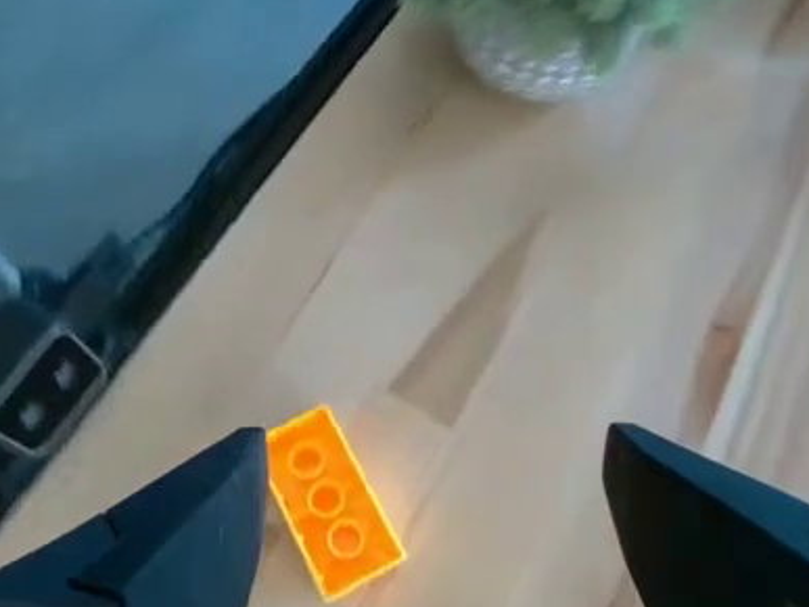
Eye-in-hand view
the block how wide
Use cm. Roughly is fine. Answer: 3
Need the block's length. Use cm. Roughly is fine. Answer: 6
